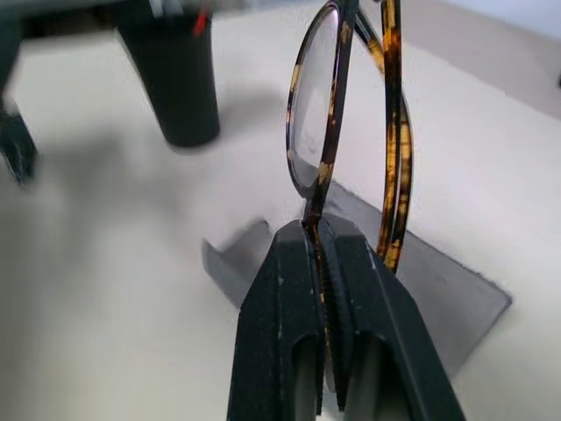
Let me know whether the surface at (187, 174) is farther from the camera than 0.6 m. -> no
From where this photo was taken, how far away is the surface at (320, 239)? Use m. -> around 0.084 m
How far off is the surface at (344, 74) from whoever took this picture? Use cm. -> around 8.1 cm
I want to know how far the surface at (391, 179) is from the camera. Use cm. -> around 9.3 cm
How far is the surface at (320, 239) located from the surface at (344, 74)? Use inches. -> around 1.5 in
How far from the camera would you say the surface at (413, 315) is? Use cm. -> around 6.2 cm
